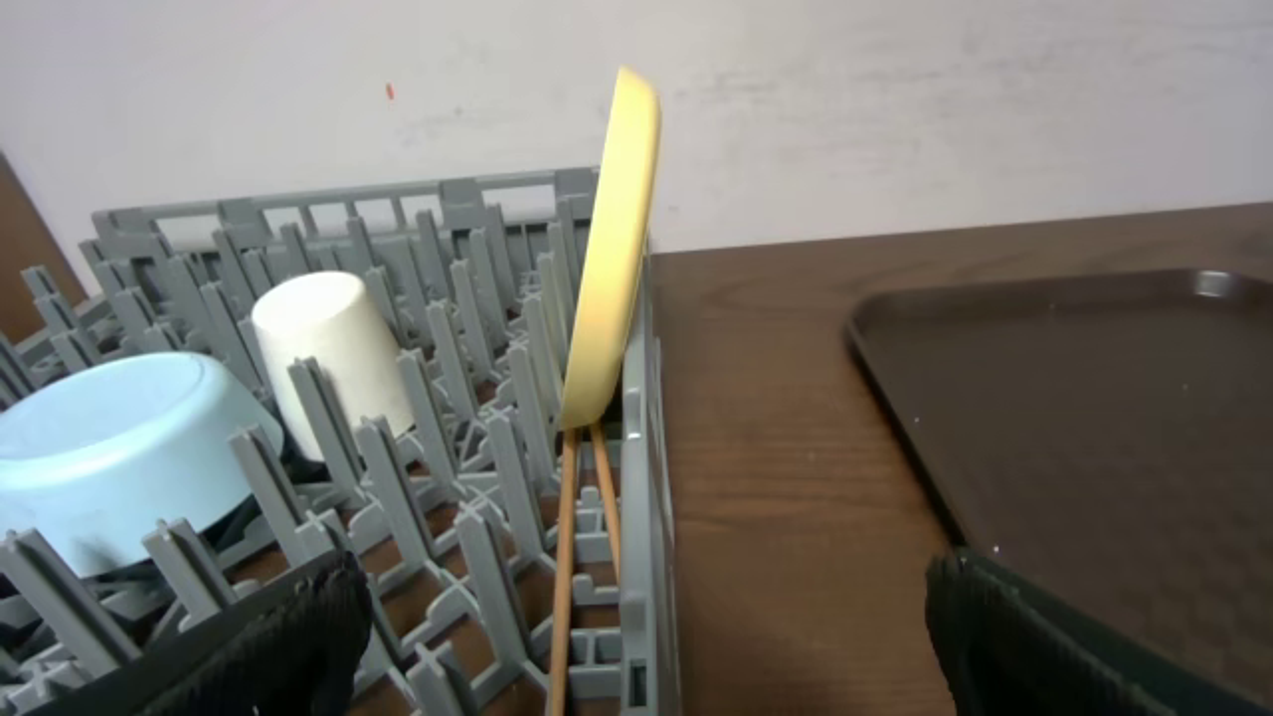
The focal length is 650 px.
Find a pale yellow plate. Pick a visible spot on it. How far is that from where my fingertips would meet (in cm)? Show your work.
Where the fingertips would meet: at (634, 587), depth ≈ 9.5 cm
Pale yellow plate: at (629, 156), depth ≈ 25.3 cm
Ahead = object depth - fingertip depth = 25.3 - 9.5 = 15.8 cm
Right of the fingertips ≈ -0.3 cm
Down from the fingertips ≈ -11.3 cm
Distance = √(ahead² + right² + down²) = √(15.8² + (-0.3)² + (-11.3)²) = 19.4 cm
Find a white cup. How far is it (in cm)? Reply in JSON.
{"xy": [315, 317], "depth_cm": 31.9}
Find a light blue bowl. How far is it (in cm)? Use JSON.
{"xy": [116, 458], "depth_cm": 25.3}
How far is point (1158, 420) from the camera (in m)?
0.352
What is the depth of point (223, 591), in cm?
23.5
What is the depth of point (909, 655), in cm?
25.3
